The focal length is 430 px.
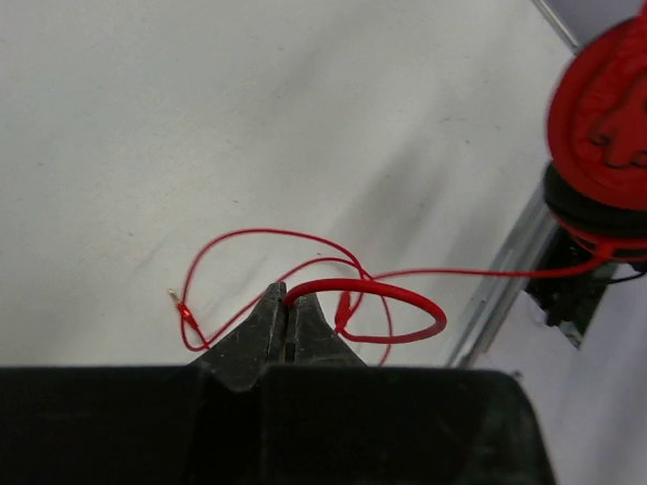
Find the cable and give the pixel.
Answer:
(404, 295)

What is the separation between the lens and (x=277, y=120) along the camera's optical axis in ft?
1.287

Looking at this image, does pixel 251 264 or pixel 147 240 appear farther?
pixel 251 264

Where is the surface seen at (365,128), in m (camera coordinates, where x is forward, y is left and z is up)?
(0.429, -0.042, 0.114)

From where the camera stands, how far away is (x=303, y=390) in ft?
0.109

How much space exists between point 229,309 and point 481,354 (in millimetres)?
270

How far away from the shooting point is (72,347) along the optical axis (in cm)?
30.5

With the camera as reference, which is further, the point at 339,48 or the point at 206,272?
the point at 339,48

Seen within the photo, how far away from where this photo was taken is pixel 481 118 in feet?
1.617

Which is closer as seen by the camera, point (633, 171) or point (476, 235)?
point (633, 171)

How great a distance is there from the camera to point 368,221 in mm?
418

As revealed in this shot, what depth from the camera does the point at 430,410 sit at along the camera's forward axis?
0.033 m

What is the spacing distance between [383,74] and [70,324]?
371 millimetres

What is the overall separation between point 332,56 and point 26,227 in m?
0.310

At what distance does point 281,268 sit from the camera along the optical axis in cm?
37.7

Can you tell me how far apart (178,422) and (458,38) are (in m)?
0.547

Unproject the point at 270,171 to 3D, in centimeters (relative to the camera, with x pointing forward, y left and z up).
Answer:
(38.4, 4.8, 6.3)

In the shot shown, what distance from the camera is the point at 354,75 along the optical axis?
16.97 inches
